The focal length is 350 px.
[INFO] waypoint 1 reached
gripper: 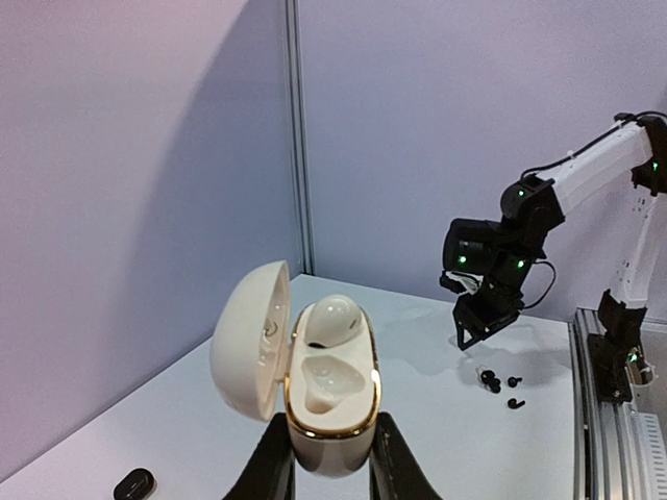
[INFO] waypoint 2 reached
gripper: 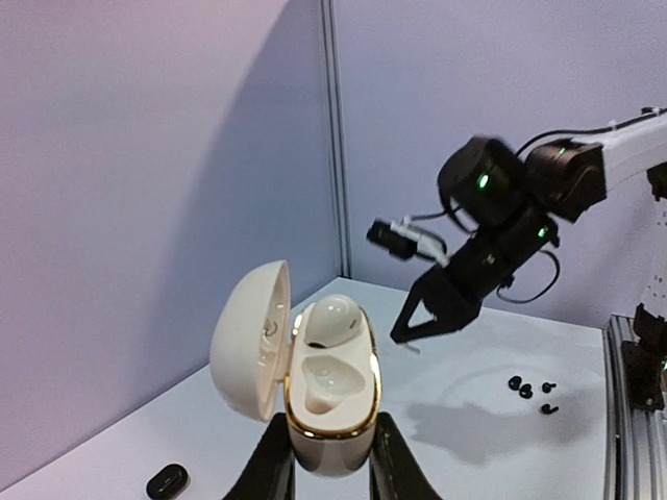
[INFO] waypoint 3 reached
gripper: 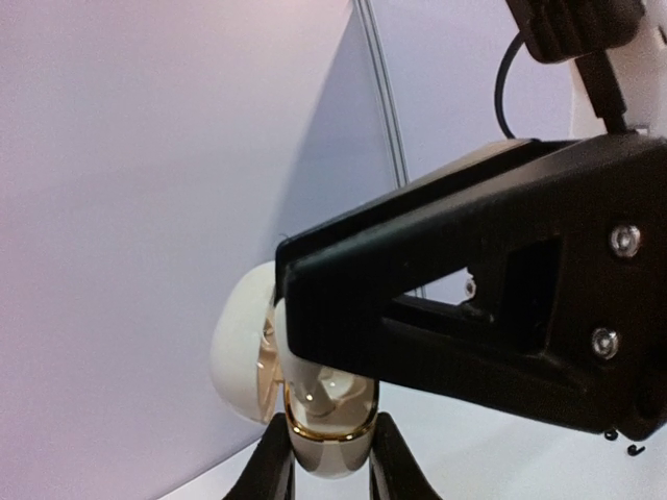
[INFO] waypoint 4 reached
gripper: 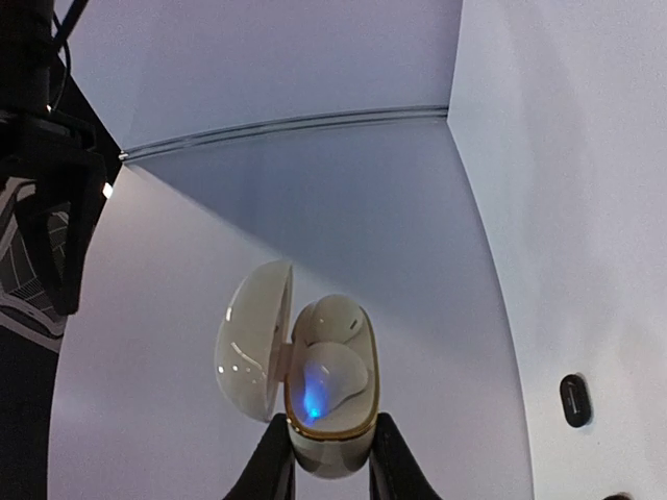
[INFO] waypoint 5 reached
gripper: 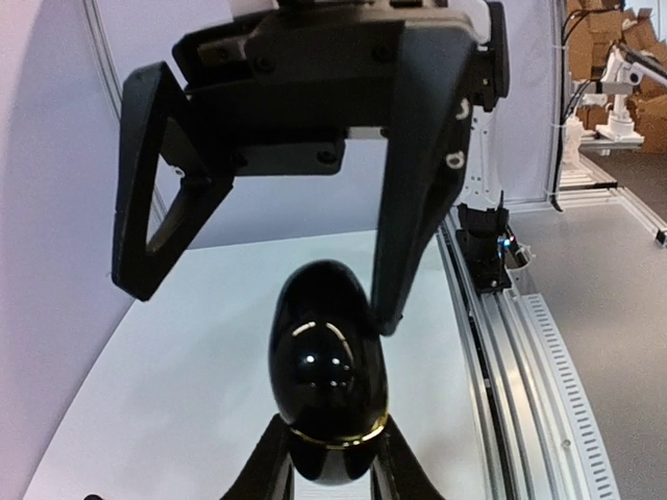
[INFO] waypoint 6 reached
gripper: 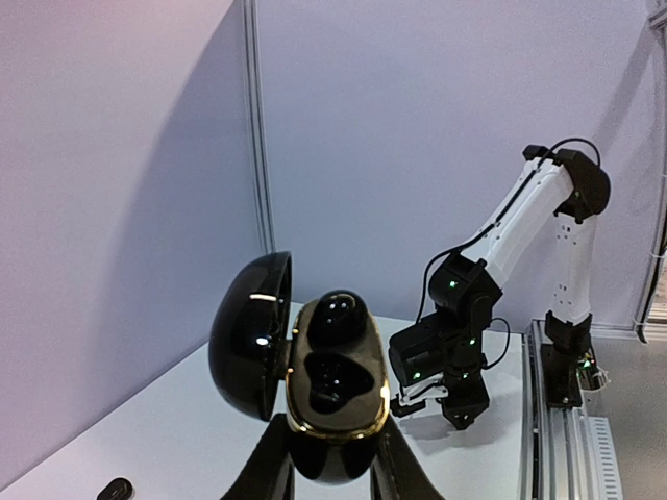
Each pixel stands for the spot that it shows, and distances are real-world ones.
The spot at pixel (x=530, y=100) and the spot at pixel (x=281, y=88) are 24.3 in apart.
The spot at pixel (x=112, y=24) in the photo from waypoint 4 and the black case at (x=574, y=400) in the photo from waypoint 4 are 42.1 in apart.
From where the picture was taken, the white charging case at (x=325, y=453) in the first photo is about 2.8 in away.
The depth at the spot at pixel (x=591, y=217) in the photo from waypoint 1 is 24.6 in.
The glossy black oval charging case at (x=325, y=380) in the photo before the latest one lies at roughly 2.7 in from the camera.
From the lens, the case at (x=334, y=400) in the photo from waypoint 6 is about 2.8 in away.
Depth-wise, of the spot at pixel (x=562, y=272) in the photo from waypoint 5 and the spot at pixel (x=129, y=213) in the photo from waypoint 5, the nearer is the spot at pixel (x=129, y=213) in the photo from waypoint 5.
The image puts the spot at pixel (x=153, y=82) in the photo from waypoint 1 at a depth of 20.2 in.
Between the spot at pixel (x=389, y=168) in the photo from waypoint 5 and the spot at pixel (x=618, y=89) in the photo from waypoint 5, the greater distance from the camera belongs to the spot at pixel (x=618, y=89) in the photo from waypoint 5.
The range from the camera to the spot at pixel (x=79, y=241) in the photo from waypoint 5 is 24.3 in.
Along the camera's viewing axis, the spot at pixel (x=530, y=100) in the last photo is 25.1 in out.
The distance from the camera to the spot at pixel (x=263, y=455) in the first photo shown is 2.7 in.
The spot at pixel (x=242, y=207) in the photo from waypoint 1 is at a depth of 30.4 in.
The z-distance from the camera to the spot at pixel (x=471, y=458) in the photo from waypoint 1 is 15.6 in.
